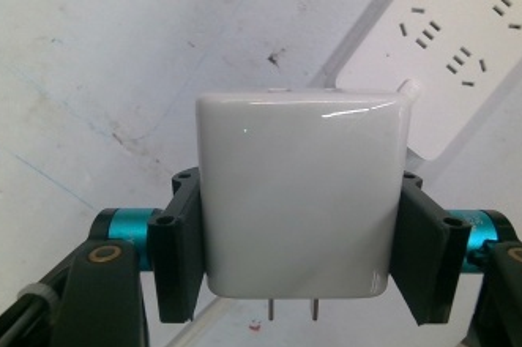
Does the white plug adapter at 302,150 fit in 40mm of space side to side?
no
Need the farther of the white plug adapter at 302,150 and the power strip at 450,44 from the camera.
The power strip sits farther back.
